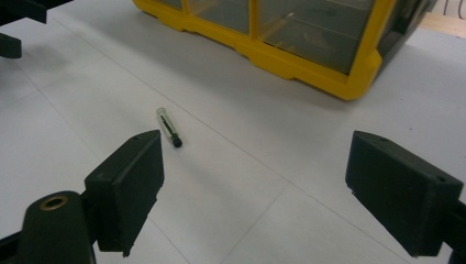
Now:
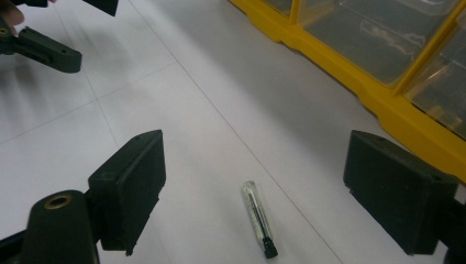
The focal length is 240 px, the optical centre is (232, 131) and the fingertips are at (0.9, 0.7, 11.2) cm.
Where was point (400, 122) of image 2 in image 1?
[260, 55]
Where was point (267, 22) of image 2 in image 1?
[171, 18]
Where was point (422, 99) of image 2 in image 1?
[271, 39]
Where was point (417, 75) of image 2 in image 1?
[259, 22]
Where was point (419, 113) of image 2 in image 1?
[270, 47]
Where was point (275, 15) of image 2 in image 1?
[175, 12]
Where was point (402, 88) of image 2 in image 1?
[254, 33]
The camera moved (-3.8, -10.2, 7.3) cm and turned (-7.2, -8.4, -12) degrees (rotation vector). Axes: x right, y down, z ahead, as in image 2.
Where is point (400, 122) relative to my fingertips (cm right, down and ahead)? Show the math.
Match in image 1: (260, 55)
Lens distortion: small
Corrected for the turn = (260, 55) rotated by (7.2, 8.4, 12) degrees = (319, 29)
Shift in y = 29 - 122 = -93 px
Pixels from centre = 29 - 131 = -102 px
Depth = (focal length · move down - pixels from centre · move ahead) / shift = (240 · (-10.2) - (-102) · 7.3) / (-93) = (-2448 - (-744.6)) / (-93) = -1703.4 / (-93) = 18.3 cm
Right of the camera ≈ 13.0 cm
Down from the camera ≈ -0.7 cm
From the fingertips = (right, down, depth) - fingertips = (13.0, -0.7, 18.3) - (0.9, 0.7, 11.2) = (12.1, -1.4, 7.1) cm
Would the fingertips close on that exact spot? no
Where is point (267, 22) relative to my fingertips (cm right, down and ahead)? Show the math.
Match in image 1: (171, 18)
Lens distortion: small
Corrected for the turn = (171, 18) rotated by (7.2, 8.4, 12) degrees = (233, -26)
Shift in y = -26 - 22 = -48 px
Pixels from centre = -26 - 131 = -157 px
Depth = (focal length · move down - pixels from centre · move ahead) / shift = (240 · (-10.2) - (-157) · 7.3) / (-48) = (-2448 - (-1146.1)) / (-48) = -1301.9 / (-48) = 27.1 cm
Right of the camera = (x - centre x) · depth / focal length = (267 - 232) · 27.1 / 240 = 4.0 cm
Down from the camera = (y - centre y) · depth / focal length = (22 - 131) · 27.1 / 240 = -12.3 cm
From the fingertips = (right, down, depth) - fingertips = (4.0, -12.3, 27.1) - (0.9, 0.7, 11.2) = (3.1, -13.0, 15.9) cm
Would the fingertips close on that exact spot? no
